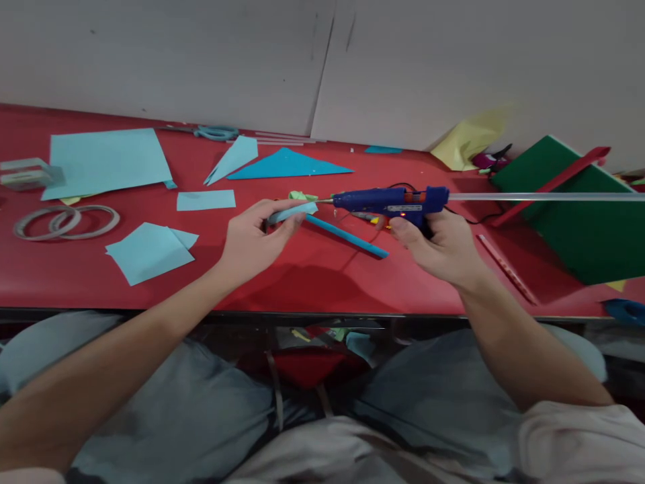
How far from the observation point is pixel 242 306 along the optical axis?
27.9 cm

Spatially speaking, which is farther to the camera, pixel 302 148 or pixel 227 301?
pixel 302 148

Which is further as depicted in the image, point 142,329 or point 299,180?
point 299,180

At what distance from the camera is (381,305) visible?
0.327 metres

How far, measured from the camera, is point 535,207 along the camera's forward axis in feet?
1.794

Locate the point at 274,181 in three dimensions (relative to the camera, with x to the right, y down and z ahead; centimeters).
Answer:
(-11.1, -18.3, 47.8)

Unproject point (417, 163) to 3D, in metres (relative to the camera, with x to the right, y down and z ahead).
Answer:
(0.267, -0.295, 0.631)

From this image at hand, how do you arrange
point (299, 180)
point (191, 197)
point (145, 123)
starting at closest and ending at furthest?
point (191, 197), point (299, 180), point (145, 123)

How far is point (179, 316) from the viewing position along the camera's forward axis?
0.201m

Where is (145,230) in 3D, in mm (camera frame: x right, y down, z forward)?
(-303, -27, 337)

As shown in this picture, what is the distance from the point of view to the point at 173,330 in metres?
0.199

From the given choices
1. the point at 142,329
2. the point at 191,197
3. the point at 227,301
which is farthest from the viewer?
the point at 191,197

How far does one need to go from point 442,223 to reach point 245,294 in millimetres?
268

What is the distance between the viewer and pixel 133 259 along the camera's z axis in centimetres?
29.8

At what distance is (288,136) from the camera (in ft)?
1.950

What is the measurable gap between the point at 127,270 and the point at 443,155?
2.659ft

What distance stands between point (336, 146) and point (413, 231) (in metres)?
0.523

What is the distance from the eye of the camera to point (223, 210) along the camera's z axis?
0.397 metres

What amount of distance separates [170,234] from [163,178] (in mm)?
182

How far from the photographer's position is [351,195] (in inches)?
8.50

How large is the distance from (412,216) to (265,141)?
0.540 metres

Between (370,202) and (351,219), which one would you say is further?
(351,219)

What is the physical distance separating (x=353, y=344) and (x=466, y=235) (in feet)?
3.070
